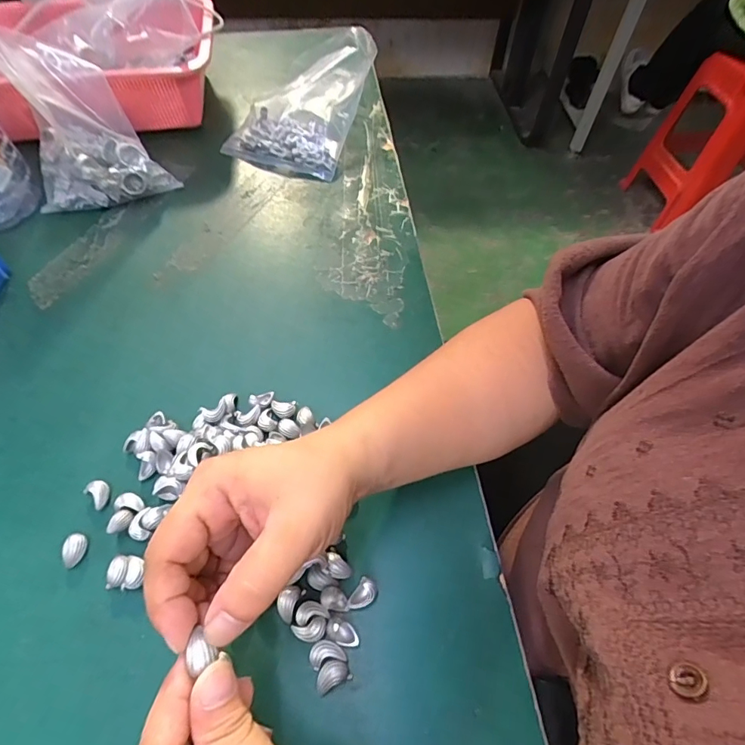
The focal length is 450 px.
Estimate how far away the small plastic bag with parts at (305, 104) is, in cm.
53.5
